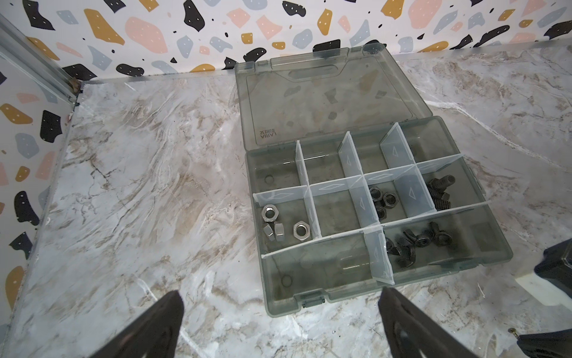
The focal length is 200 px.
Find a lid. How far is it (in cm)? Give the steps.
Pixel: (336, 90)
Edges: (240, 107), (405, 76)
Size in the image = sqrt((405 - 240)^2 + (107 - 76)^2) = 168 px
True size: about 31.4 cm
Distance from the camera = focal length * true size / size in the image = 200 * 31.4 / 168 = 37.4 cm
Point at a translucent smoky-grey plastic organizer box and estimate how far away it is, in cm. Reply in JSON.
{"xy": [350, 142], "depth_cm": 27.7}
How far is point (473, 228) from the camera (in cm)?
27.3
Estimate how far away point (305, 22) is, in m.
0.36
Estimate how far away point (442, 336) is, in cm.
6.3
